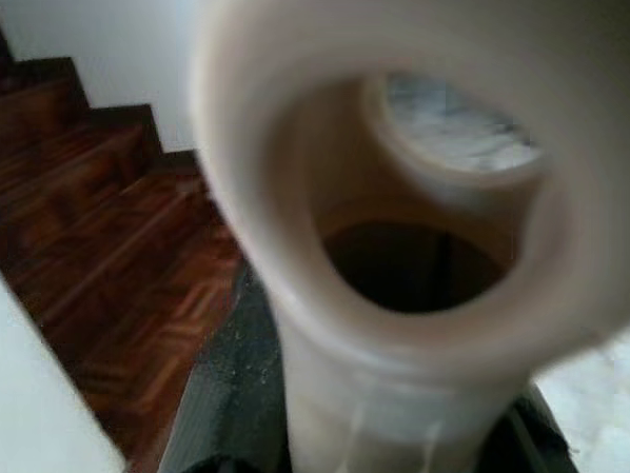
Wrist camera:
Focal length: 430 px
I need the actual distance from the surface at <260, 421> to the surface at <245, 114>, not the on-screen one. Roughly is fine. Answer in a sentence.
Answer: I get 4 centimeters.
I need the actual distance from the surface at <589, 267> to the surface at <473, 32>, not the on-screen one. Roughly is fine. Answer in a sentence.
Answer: I get 3 centimeters.
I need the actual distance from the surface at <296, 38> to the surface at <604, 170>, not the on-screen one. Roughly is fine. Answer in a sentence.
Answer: I get 4 centimeters.
